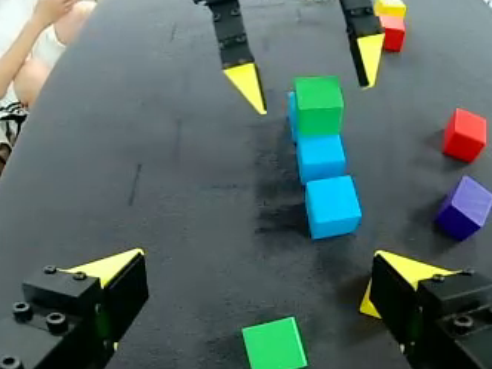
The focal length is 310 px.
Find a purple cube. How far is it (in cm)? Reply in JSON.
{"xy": [466, 209], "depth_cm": 17.5}
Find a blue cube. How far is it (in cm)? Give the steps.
Position in the image: (334, 208)
Opposite edges: (328, 179), (337, 235)
Span in pixels = sqrt((337 - 328)^2 + (235 - 179)^2) = 57 px
True span ≈ 3.8 cm
Distance from the camera = focal length * true span / span in pixels = 310 * 3.8 / 57 = 20.7 cm
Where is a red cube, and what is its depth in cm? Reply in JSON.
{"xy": [466, 135], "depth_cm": 21.1}
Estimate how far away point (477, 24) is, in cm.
35.3
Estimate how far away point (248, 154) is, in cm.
25.5
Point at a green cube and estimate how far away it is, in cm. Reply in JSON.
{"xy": [274, 343], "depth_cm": 14.5}
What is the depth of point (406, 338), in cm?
7.0
